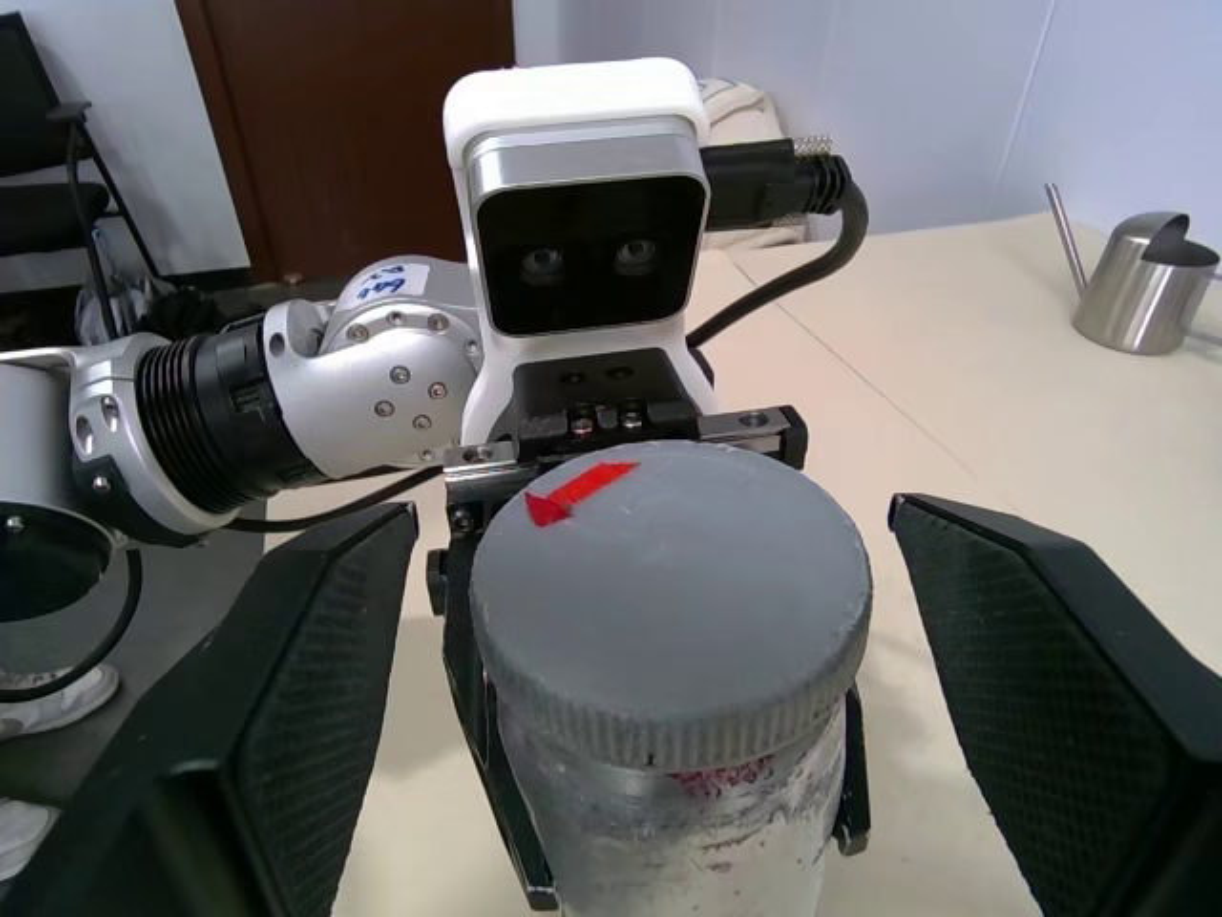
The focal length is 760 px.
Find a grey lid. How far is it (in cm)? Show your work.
Location: (676, 625)
Edges: (472, 606), (869, 606)
Apparent span = 869 − 472 = 397 px
True span ≈ 4.7 cm
Depth = focal length × true span ÷ apparent span = 760 × 4.7 ÷ 397 = 9.0 cm
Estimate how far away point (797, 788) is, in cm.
9.2
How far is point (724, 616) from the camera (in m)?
0.085
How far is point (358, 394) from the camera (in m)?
0.228
